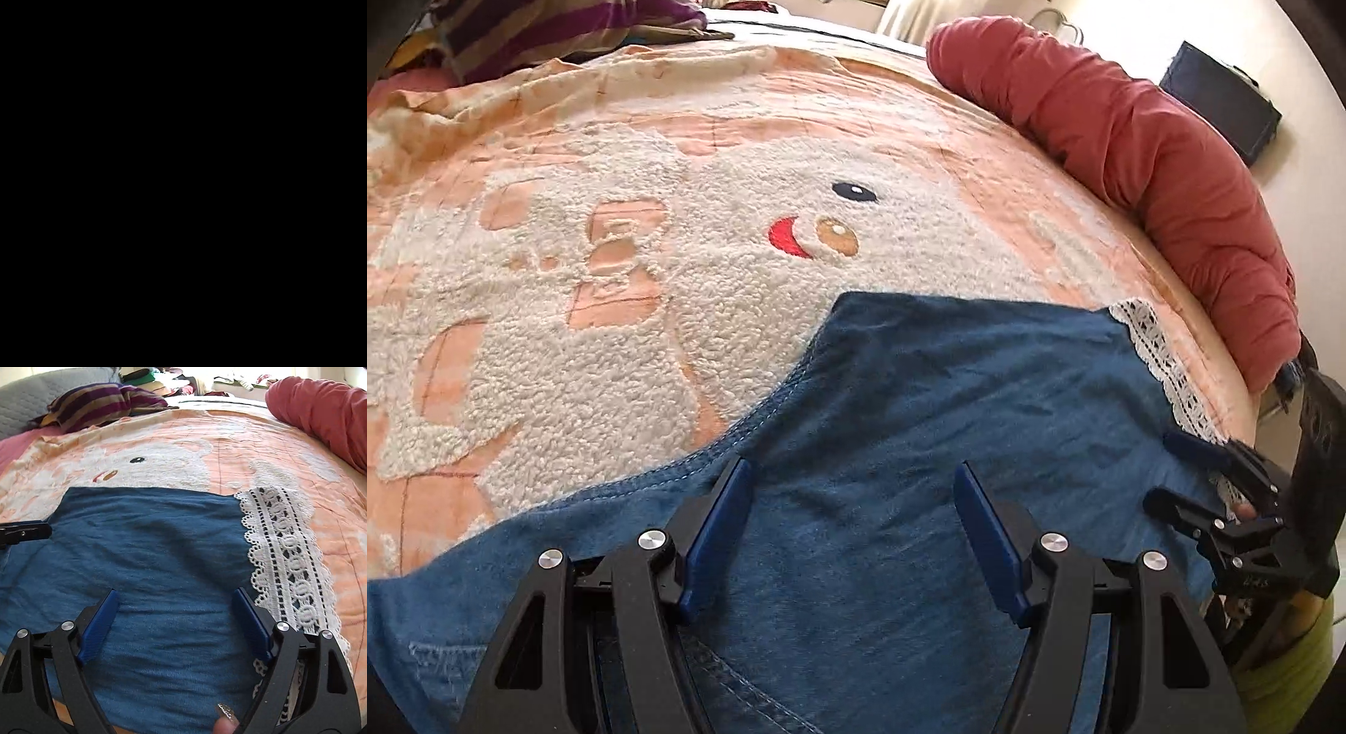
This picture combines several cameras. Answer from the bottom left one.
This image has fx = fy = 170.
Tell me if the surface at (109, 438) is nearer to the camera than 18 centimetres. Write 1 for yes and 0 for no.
0
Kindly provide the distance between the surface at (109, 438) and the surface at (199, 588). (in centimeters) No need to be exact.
54 centimetres.
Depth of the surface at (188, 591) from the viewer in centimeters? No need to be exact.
12 centimetres.
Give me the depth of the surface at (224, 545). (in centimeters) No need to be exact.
13 centimetres.
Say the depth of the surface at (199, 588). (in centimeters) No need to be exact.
12 centimetres.
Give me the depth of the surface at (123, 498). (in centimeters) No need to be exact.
18 centimetres.
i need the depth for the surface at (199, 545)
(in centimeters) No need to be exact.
14 centimetres.
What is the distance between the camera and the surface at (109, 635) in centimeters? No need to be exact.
10 centimetres.
